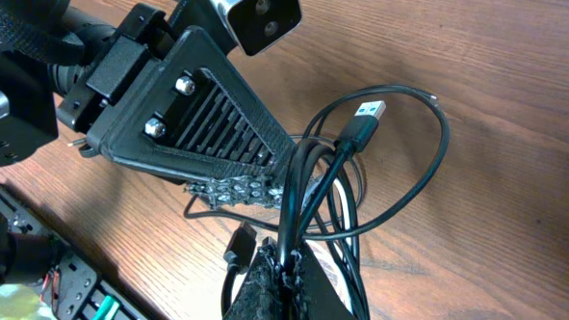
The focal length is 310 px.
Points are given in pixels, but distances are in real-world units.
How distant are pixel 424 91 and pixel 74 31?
14.81 inches

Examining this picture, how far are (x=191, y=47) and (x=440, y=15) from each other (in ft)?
1.403

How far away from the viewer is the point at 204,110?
13.0cm

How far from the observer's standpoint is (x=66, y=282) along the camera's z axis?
1.312 feet

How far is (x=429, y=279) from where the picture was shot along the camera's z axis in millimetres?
332

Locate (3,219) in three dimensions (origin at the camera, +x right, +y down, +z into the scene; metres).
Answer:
(-0.328, 0.069, 0.351)

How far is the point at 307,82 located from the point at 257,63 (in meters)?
0.090

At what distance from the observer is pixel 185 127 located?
0.421 feet

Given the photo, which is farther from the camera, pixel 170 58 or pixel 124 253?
pixel 124 253

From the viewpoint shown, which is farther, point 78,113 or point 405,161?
point 405,161

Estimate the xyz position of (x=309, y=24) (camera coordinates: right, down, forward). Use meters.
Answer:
(0.038, -0.210, 0.483)

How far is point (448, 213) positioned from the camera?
0.348 meters

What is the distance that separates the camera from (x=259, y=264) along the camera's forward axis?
84 mm

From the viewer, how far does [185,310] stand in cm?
38.2

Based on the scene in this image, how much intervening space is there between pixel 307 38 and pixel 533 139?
0.316 metres

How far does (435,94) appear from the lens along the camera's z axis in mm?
397

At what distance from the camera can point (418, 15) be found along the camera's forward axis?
44.1 cm

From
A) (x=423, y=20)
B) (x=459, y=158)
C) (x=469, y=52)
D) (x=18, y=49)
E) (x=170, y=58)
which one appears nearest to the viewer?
(x=170, y=58)

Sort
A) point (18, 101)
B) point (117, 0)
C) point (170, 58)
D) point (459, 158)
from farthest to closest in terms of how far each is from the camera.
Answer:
point (117, 0) > point (459, 158) > point (18, 101) > point (170, 58)

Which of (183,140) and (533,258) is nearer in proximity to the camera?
(183,140)

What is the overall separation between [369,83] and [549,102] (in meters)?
0.202

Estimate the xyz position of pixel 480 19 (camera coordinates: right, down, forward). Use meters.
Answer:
(0.260, -0.186, 0.416)

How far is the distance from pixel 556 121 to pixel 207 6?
1.295ft
